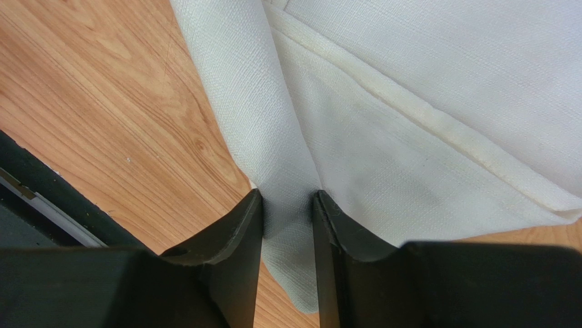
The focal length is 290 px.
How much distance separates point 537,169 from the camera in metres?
0.152

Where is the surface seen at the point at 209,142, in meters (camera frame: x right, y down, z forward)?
(-0.041, -0.011, 0.154)

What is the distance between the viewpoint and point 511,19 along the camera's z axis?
0.418 feet

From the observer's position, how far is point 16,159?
181 millimetres

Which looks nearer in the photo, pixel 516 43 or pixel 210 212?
pixel 516 43

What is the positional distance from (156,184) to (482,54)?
17.7 cm

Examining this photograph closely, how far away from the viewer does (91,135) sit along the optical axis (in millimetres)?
155

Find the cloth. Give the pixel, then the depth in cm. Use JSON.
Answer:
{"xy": [423, 102], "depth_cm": 14.2}

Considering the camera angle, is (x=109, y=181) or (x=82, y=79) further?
(x=109, y=181)

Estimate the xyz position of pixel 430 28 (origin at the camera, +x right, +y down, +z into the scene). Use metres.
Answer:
(0.064, -0.060, 0.130)

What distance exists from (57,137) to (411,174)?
7.51 inches

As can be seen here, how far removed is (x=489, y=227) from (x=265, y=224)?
0.125m

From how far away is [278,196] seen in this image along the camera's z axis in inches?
5.25

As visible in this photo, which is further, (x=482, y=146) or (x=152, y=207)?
(x=152, y=207)

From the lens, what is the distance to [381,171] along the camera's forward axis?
0.155 m

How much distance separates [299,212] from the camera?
0.138 m

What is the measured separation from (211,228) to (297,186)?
50mm

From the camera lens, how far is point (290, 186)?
0.133m
